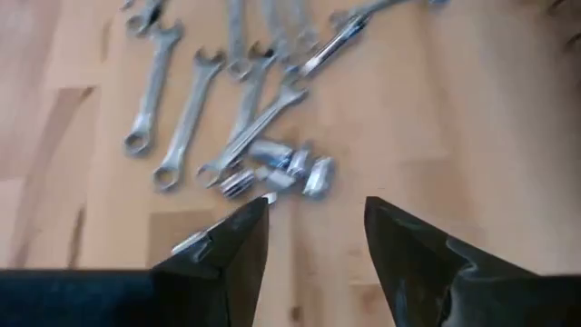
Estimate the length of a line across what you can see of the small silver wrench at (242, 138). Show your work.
Actual span ≈ 9.3 cm
Edge pixels: (210, 171), (296, 85)
Span in pixels = sqrt((296 - 210)^2 + (171 - 85)^2) = 122 px
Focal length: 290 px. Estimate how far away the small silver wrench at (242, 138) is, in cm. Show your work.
Distance from the camera = focal length * actual span / span in pixels = 290 * 9.3 / 122 = 22.1 cm
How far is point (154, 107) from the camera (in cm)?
22.3
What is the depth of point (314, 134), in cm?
22.1
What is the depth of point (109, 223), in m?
0.196
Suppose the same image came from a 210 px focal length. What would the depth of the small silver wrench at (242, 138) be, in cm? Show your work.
Distance from the camera = focal length * actual span / span in pixels = 210 * 9.3 / 122 = 16.0 cm
